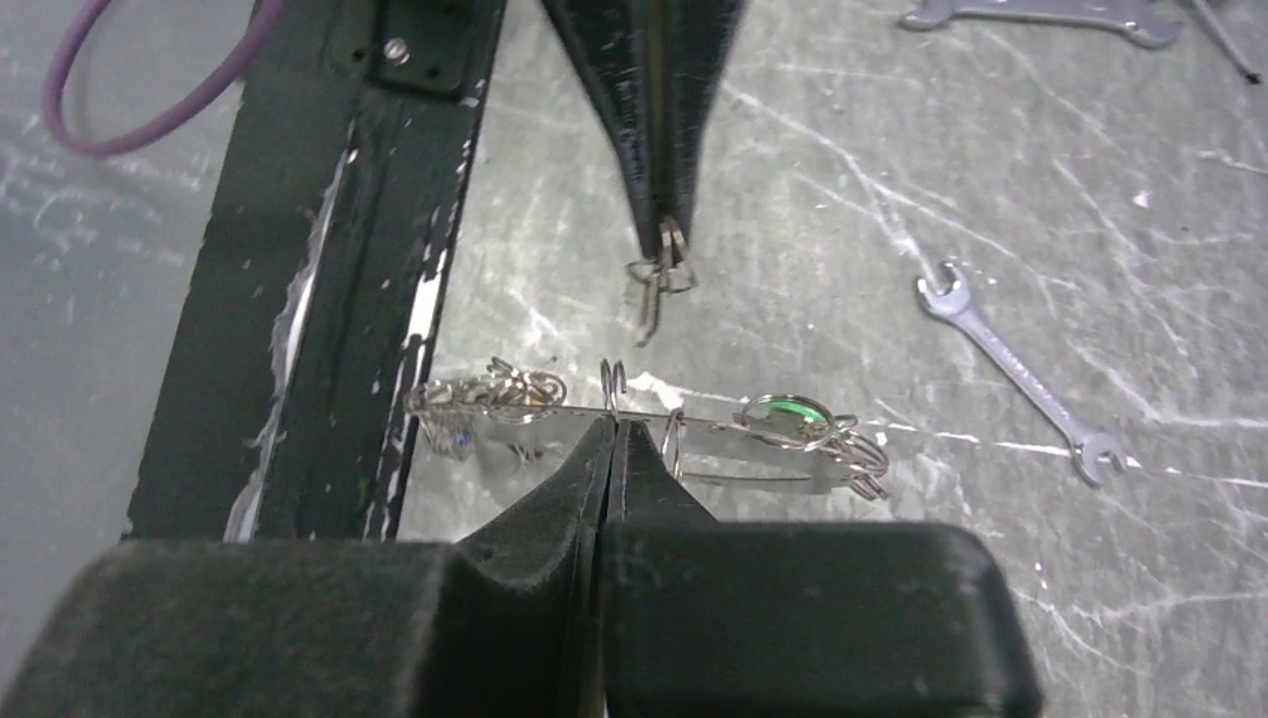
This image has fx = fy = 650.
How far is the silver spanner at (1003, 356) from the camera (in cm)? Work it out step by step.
Physical size ≈ 13.9 cm
Edges: (944, 292), (1098, 459)
Size in the image = sqrt((1098 - 944)^2 + (459 - 292)^2) = 227 px
Depth = focal length * physical size / size in the image = 650 * 13.9 / 227 = 39.8 cm
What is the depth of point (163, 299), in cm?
31.5
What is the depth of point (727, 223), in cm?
37.9
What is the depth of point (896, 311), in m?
0.39
